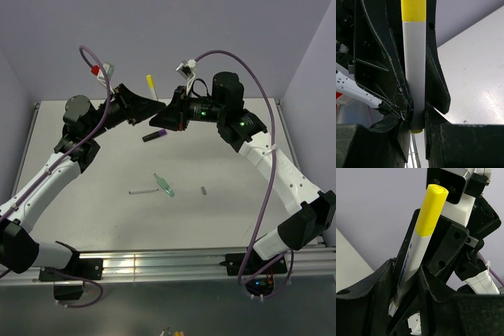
Prompt: Where does the cap at <430, 208> sit laterally compared with the fingertips?
Response: 1.8 centimeters to the right

